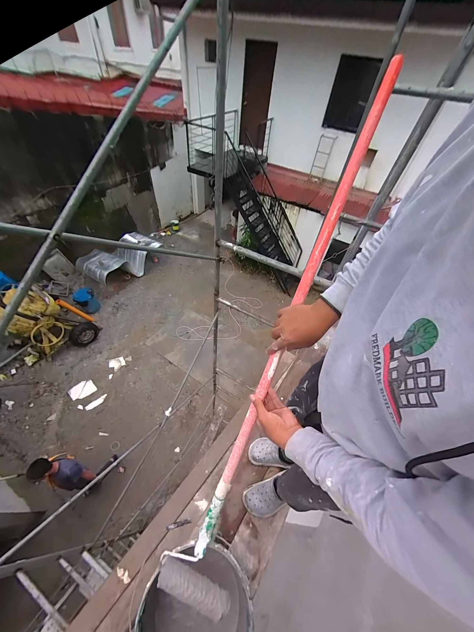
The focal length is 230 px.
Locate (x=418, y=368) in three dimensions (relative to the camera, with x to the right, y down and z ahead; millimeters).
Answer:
(142, 42, 178)

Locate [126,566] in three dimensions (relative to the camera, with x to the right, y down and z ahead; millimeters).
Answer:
(-546, 1231, 1075)

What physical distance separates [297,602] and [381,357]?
199.9 cm

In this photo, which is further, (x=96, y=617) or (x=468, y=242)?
(x=96, y=617)

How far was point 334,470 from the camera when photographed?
34.1cm

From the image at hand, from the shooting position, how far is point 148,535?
1.157 metres

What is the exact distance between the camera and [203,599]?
0.558 m

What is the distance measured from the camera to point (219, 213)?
1.382 meters

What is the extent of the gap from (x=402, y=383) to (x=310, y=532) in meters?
2.067

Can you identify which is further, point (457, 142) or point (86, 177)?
point (86, 177)

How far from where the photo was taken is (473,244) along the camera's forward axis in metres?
0.163

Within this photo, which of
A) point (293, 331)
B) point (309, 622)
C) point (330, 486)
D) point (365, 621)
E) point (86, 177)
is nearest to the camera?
point (330, 486)

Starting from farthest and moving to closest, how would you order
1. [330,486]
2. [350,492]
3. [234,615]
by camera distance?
[234,615]
[330,486]
[350,492]

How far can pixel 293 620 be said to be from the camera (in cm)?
122.2

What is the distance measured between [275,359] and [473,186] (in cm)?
41.2

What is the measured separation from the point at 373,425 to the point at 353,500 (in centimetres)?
11.4

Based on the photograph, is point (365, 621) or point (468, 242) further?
point (365, 621)

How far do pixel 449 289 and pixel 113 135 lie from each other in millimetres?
809

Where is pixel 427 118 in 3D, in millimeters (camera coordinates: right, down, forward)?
(857, -883, 1057)

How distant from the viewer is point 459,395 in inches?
5.72

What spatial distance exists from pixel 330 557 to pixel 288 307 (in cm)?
158.8

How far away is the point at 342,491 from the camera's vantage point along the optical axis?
1.039ft

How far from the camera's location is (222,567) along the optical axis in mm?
766
